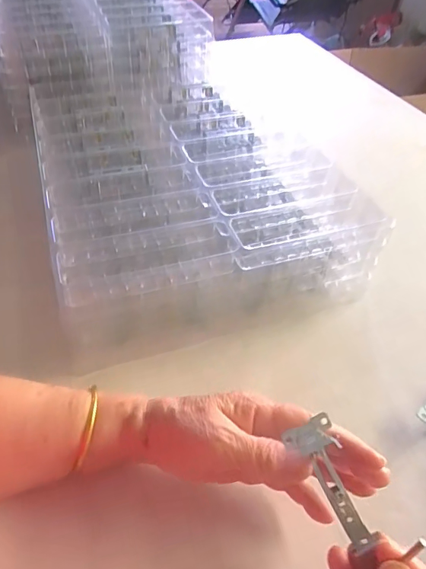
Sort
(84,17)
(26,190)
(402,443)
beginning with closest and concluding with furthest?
(402,443)
(26,190)
(84,17)

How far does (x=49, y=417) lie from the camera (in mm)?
330

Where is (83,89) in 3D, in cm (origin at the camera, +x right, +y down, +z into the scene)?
(-20.7, -31.1, 64.5)

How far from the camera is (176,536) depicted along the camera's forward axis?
33.7 cm

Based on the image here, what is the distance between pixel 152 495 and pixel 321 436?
152 millimetres

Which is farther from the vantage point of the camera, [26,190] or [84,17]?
[84,17]

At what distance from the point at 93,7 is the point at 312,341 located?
654 millimetres

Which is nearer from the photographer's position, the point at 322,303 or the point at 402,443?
the point at 402,443

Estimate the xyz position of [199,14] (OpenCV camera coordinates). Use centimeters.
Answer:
(-2.2, -45.5, 67.9)

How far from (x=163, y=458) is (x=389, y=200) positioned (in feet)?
1.484

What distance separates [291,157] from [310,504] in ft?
1.271

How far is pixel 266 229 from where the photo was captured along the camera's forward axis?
0.475 metres

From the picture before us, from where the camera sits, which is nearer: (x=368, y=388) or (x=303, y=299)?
(x=368, y=388)

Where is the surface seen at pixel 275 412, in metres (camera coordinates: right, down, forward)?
(0.044, 0.090, 0.319)

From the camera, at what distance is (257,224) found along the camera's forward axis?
0.480 m

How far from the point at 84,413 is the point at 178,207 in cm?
24.3

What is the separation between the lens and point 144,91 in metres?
0.635

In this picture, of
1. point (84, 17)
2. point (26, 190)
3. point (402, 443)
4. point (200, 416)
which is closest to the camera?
point (200, 416)

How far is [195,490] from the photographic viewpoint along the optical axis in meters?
0.352

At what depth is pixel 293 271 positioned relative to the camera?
0.470m

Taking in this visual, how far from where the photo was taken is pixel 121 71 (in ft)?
2.175

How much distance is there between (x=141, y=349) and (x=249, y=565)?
20.7 centimetres
